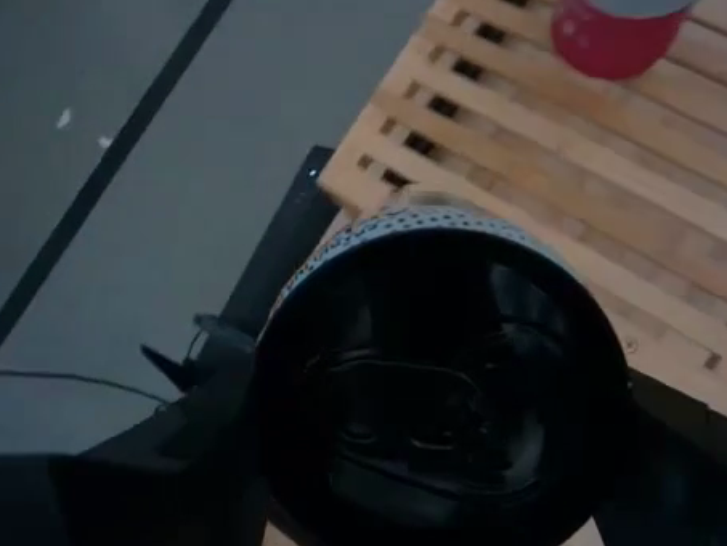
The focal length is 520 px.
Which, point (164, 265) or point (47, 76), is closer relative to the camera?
point (164, 265)

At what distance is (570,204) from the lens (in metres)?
0.279

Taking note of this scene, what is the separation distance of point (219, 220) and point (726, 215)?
132.0 centimetres

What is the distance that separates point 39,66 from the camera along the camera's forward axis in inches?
65.72

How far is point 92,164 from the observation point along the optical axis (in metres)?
1.561

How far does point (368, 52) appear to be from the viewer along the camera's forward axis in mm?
1439

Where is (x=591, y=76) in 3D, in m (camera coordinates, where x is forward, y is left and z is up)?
(0.280, -0.125, 0.108)

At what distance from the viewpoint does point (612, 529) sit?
0.271 feet

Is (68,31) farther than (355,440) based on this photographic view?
Yes

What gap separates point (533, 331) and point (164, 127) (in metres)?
1.629

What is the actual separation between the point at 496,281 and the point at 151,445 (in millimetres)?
52

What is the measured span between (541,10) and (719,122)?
4.72 inches

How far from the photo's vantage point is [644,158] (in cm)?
27.7

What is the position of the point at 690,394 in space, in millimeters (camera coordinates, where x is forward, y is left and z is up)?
(251, -164, -61)

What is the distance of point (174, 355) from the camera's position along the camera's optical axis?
139.9cm

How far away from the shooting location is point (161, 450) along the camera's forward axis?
0.200 feet

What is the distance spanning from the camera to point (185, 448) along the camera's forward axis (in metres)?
0.062

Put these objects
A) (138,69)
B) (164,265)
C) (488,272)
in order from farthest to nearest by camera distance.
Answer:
(138,69) → (164,265) → (488,272)

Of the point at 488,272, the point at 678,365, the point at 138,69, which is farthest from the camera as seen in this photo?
the point at 138,69

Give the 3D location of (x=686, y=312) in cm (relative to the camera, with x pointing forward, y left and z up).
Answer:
(25.7, -16.5, -2.0)

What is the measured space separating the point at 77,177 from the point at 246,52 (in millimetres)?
618

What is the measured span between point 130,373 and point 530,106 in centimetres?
138.0
